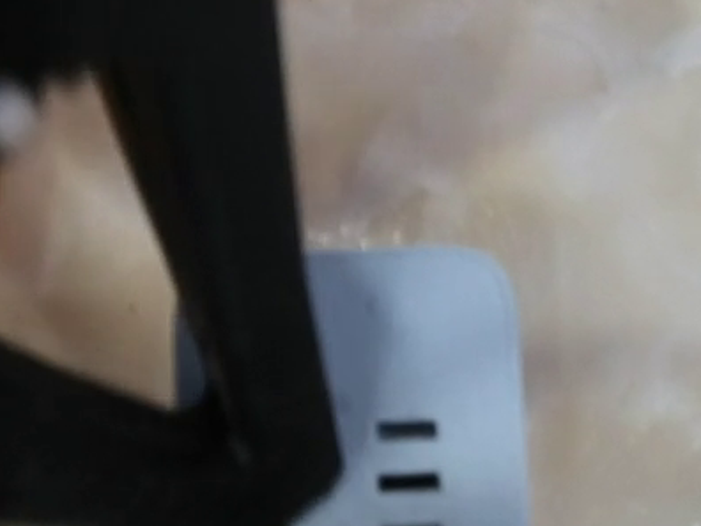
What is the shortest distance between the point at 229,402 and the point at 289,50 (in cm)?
7.9

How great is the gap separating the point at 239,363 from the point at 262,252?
1.3 centimetres

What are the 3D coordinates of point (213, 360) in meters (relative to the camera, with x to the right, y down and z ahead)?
(-0.013, 0.009, 0.086)

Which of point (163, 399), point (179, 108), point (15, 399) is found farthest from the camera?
point (163, 399)

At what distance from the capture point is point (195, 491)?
8.9cm

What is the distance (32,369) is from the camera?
0.281ft

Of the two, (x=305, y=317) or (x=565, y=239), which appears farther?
(x=565, y=239)

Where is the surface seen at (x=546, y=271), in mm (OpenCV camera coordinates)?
(31, 1, 141)

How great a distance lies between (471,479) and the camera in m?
0.11

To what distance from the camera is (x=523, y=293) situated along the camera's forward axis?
141mm

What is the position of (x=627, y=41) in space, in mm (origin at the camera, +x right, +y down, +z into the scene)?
(48, -38, 150)

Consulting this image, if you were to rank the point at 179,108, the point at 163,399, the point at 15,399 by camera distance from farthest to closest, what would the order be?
the point at 163,399 > the point at 15,399 > the point at 179,108

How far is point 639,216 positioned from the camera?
0.14m

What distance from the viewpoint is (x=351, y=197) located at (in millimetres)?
144

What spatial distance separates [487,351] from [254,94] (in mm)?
58

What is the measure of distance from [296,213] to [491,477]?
0.05 metres

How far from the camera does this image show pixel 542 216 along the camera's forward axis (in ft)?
0.47

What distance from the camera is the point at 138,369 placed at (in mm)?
138

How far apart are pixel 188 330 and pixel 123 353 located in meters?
0.04

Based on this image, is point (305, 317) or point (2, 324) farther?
point (2, 324)

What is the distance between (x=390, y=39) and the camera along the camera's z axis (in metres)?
0.15

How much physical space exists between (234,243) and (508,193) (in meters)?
0.08
